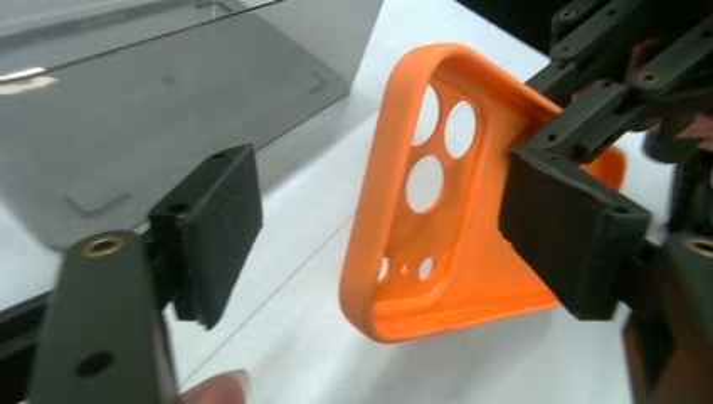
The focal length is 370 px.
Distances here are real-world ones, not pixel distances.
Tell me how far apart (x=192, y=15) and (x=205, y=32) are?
195mm

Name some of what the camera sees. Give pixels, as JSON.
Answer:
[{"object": "case", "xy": [438, 209]}]

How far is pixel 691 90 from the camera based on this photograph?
118mm

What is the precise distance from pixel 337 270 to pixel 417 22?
0.314 meters

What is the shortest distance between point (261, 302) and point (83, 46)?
21.2 cm

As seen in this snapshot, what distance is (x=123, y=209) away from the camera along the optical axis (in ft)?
0.562

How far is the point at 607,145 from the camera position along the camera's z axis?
0.398ft

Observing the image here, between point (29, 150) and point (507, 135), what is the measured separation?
156mm

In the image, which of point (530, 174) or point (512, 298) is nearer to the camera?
point (530, 174)

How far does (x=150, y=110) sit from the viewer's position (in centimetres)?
13.8

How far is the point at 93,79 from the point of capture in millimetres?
111

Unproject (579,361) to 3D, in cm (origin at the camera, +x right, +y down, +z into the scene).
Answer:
(13.0, 9.3, 21.2)

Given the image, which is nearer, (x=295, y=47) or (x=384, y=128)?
(x=384, y=128)

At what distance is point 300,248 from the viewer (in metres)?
0.203

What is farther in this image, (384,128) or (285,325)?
(285,325)

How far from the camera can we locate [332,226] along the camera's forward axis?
0.217 metres

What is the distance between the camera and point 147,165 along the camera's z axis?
0.159 metres

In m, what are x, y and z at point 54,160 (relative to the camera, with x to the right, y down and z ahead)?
(-0.101, -0.014, 0.121)
